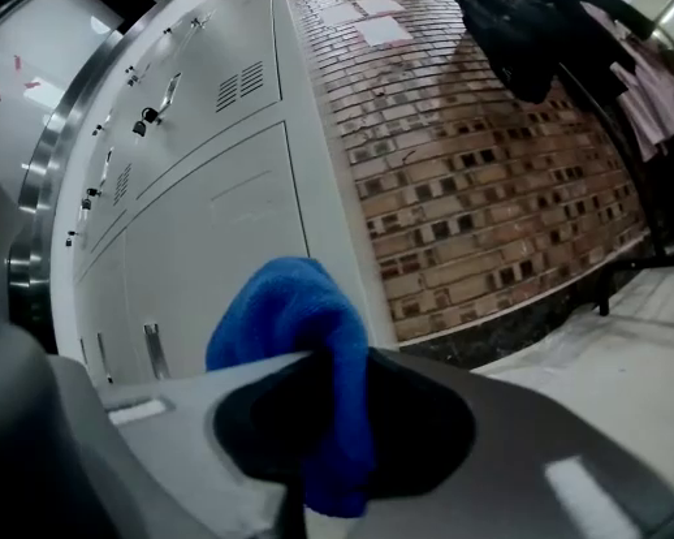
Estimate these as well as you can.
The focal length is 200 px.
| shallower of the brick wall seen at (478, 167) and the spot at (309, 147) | The spot at (309, 147) |
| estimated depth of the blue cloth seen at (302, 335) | 102 millimeters |
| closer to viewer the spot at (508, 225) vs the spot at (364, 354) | The spot at (364, 354) |
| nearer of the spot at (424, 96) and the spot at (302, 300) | The spot at (302, 300) |
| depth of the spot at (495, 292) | 466 millimeters |
